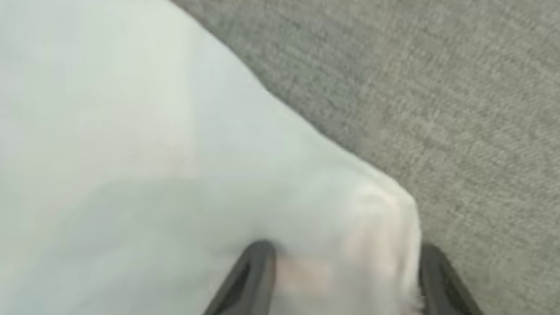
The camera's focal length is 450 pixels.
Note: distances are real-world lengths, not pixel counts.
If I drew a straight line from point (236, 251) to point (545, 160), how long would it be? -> Looks like 2.7 in.
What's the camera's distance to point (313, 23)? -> That's 3.8 in.
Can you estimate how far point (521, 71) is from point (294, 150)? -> About 2.0 in, straight-line.
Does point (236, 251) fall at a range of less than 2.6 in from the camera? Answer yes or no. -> No.
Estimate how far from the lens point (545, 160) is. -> It's 3.6 in away.
